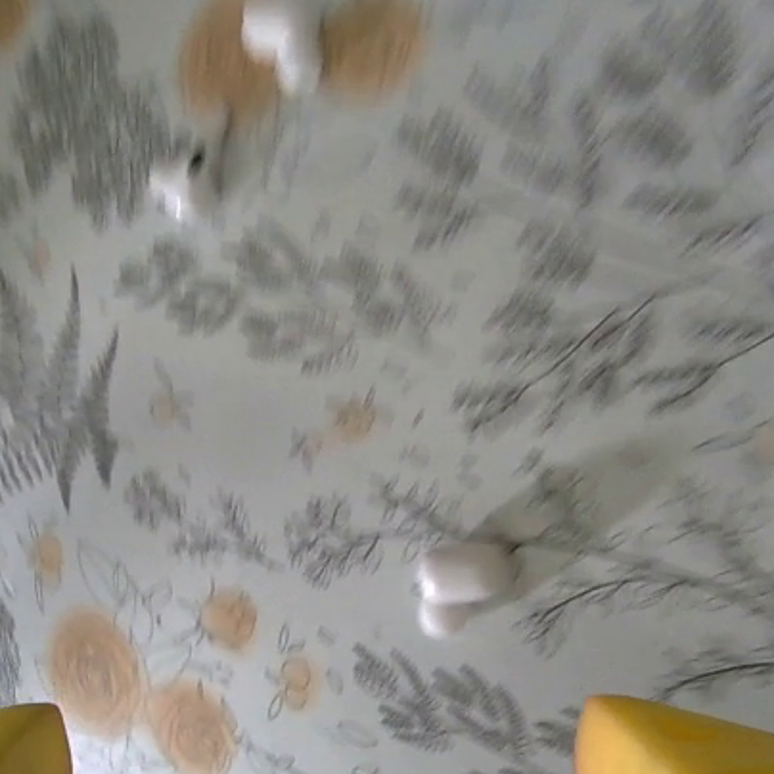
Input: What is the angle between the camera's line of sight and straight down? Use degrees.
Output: 22°
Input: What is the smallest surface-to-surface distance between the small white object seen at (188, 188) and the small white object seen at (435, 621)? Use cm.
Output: 12 centimetres
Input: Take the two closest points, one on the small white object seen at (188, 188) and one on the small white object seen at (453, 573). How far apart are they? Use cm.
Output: 12 centimetres
